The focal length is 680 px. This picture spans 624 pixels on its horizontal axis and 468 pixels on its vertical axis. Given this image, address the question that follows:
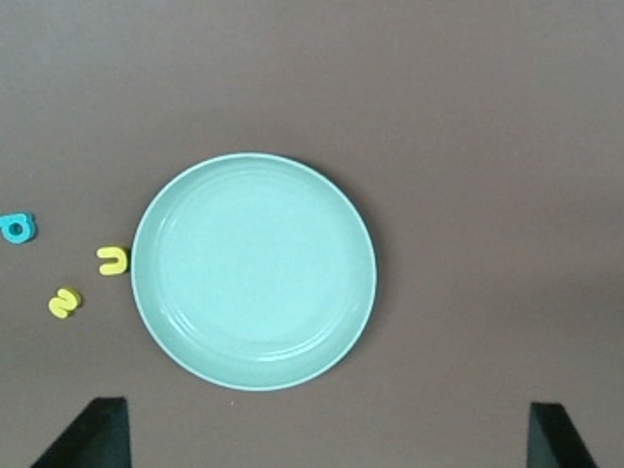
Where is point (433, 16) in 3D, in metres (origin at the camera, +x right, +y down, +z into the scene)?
(0.096, -0.171, 0.516)

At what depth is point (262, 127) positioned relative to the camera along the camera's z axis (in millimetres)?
553

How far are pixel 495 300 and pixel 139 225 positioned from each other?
1.001 ft

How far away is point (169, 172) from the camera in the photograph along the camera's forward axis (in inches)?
22.46

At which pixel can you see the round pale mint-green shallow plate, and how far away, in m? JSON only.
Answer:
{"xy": [256, 272], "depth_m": 0.579}

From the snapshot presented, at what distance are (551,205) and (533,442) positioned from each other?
432 mm

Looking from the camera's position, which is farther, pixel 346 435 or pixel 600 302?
pixel 346 435

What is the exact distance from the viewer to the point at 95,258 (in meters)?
0.597

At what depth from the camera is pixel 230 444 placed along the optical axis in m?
0.627

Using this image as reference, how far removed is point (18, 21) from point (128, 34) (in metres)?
0.090

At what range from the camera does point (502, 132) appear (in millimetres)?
532

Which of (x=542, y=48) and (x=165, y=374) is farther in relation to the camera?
(x=165, y=374)

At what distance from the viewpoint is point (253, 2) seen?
529mm

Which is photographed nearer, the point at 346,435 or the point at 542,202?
the point at 542,202

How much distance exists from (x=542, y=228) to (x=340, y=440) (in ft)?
0.839

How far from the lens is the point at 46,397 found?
0.635m

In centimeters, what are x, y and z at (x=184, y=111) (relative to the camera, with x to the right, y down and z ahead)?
(-10.2, -10.0, 55.6)

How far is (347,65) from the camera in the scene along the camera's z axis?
533mm
